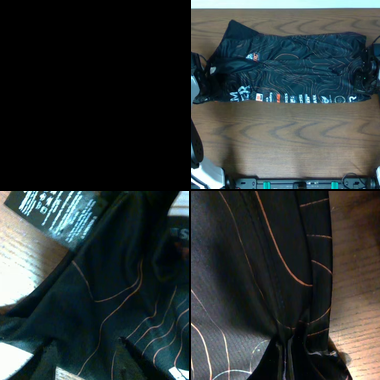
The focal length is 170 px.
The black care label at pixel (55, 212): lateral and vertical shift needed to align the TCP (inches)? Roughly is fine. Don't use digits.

one inch left; three inches up

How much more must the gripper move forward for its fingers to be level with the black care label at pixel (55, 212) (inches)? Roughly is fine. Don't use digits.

one inch

